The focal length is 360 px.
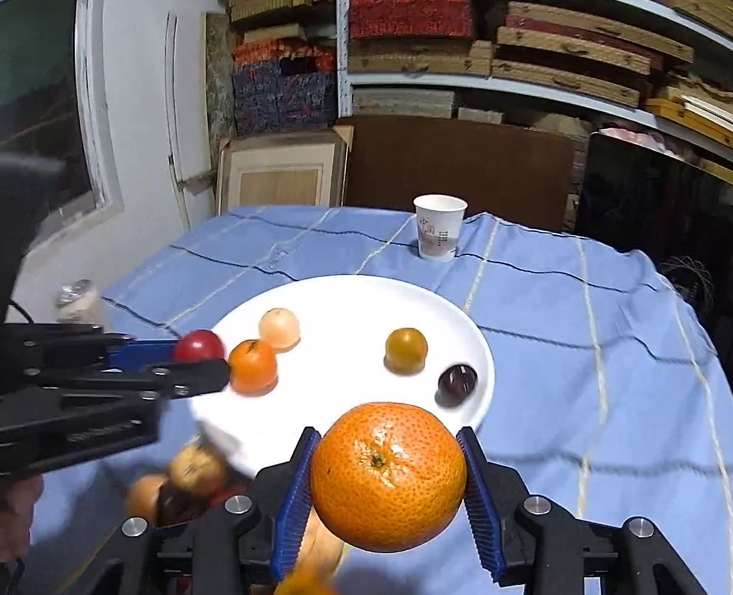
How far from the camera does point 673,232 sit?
35.63 inches

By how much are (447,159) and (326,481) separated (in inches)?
51.34

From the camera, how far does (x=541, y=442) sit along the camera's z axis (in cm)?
24.0

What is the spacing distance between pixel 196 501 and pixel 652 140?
1.521 metres

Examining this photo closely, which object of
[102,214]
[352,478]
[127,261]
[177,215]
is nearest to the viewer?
[352,478]

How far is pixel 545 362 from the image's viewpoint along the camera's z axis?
0.326 m

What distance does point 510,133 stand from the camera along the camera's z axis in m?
1.109

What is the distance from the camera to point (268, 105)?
4.824 feet

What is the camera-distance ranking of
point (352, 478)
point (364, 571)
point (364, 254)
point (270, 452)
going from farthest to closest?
point (364, 254), point (270, 452), point (364, 571), point (352, 478)

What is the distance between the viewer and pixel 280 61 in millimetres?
1374

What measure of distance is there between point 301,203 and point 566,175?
39.88 inches

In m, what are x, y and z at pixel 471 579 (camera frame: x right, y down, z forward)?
(0.062, 0.168, 0.163)

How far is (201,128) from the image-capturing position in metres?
1.420

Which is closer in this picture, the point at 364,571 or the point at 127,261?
the point at 364,571

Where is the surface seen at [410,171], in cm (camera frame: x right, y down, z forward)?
(15.8, -47.4, 129.8)

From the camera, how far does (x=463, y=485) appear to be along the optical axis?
9.3 cm

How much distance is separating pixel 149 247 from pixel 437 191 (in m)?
1.197

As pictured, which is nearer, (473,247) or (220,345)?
(220,345)

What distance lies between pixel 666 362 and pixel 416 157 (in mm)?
1142

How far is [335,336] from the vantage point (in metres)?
0.361

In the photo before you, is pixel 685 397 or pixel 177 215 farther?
pixel 177 215

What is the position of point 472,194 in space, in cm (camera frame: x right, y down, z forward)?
(37.7, -38.4, 124.6)

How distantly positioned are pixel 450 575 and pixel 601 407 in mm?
189
